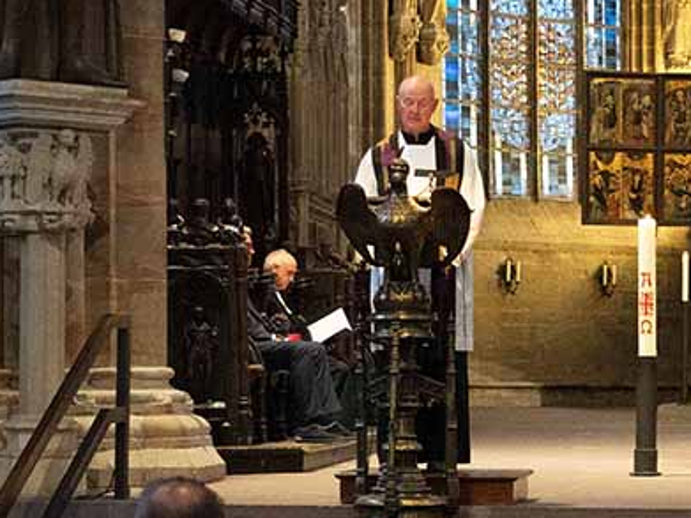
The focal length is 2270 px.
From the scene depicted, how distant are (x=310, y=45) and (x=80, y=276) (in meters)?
9.57

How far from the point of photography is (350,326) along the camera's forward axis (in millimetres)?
15020

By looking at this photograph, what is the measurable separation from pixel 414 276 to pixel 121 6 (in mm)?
3076

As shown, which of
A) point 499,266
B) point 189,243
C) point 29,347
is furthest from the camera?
point 499,266

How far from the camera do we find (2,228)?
439 inches

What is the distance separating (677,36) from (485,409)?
206 inches

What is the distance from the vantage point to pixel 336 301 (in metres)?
18.6

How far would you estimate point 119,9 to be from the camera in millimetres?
11660

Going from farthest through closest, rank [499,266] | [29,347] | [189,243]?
[499,266] > [189,243] > [29,347]

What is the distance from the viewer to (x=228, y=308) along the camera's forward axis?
43.8 ft

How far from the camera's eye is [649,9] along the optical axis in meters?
27.7

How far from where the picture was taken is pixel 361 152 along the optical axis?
2263 cm

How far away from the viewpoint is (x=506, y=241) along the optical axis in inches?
1052

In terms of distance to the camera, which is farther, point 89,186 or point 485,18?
point 485,18

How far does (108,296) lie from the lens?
11759 mm

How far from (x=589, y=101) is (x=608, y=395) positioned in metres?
4.56

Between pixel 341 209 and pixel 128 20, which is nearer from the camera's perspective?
pixel 341 209

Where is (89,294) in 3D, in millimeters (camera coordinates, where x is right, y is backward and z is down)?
(-1305, -11744, 182)

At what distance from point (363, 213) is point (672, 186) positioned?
15.0 m

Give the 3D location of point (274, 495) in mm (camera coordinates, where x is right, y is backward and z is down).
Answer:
(-344, -11088, 1154)

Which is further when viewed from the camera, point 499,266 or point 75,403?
point 499,266

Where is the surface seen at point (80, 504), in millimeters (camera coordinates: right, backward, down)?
(-1196, -10368, 1113)

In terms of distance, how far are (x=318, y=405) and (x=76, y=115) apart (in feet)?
14.0
